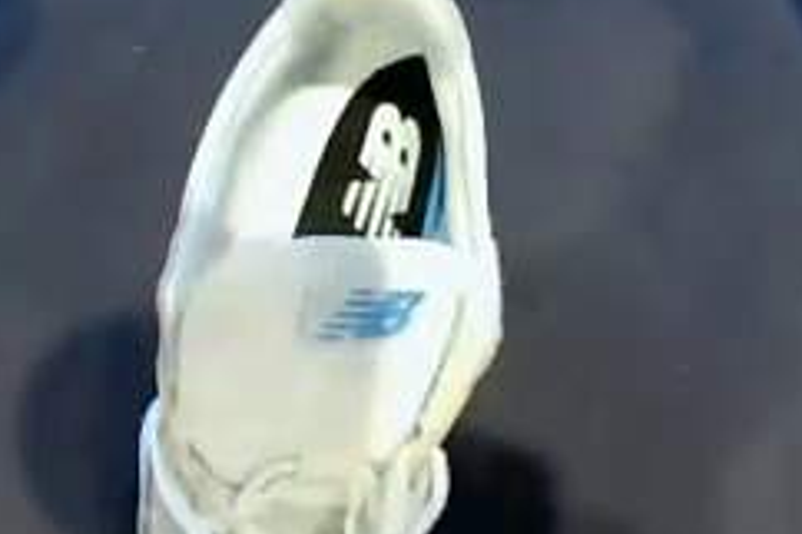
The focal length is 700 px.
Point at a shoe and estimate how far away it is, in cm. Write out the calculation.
Position in the image: (326, 303)
Edges: (161, 320), (466, 399)
Size in pixels = sqrt((466 - 161)^2 + (399 - 320)^2) = 315 px
True size: about 9.3 cm
Distance from the camera = focal length * true size / size in pixels = 700 * 9.3 / 315 = 20.7 cm
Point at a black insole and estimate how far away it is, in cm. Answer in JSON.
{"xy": [372, 190], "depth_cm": 24.7}
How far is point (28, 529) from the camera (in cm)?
26.6
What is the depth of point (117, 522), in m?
0.272
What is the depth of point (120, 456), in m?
0.273
